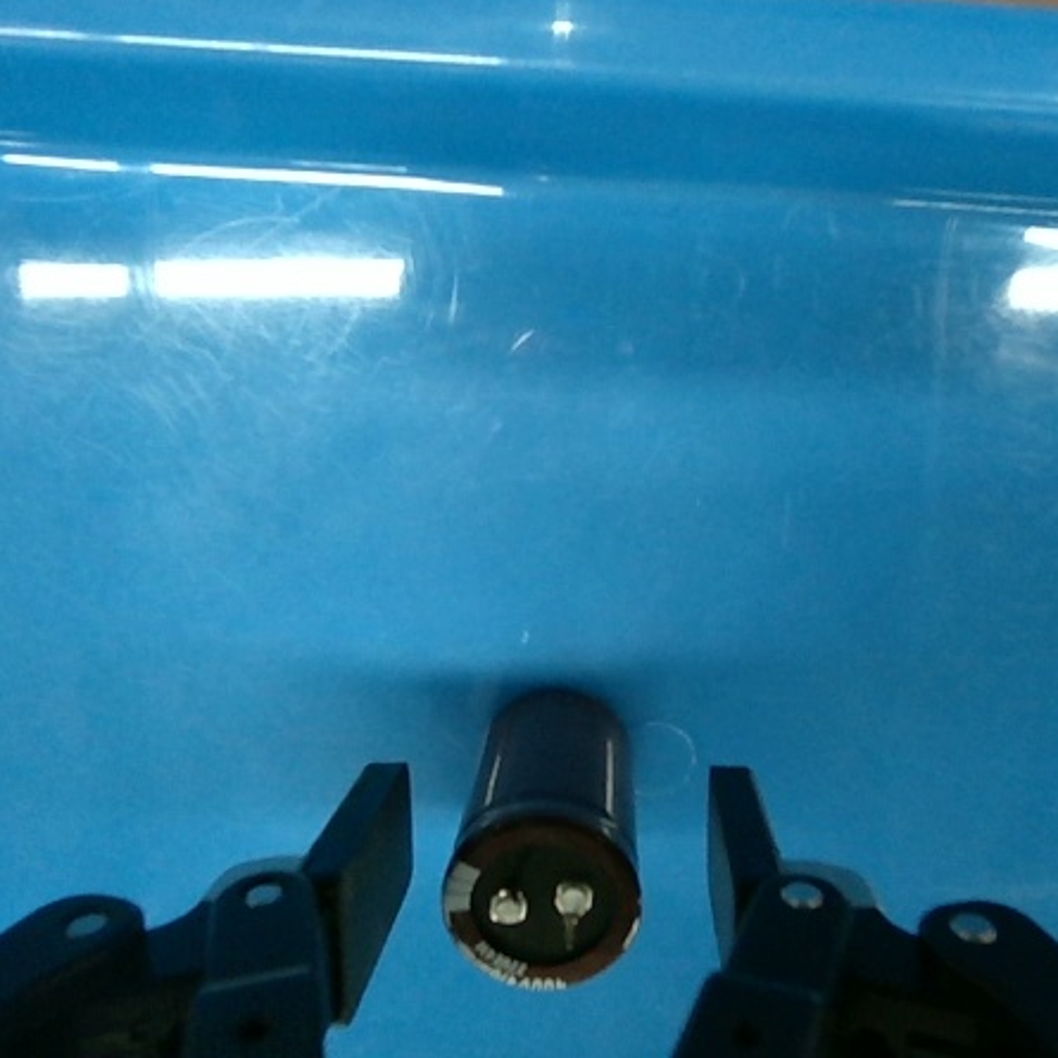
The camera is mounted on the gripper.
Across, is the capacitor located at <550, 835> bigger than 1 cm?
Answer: yes
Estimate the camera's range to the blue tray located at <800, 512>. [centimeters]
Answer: The depth is 17.2 cm.
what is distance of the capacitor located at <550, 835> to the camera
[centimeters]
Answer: The depth is 13.4 cm.
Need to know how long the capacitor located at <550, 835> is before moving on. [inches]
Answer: It comes to about 2.0 in.
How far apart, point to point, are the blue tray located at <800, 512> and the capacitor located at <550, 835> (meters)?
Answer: It's about 0.075 m.
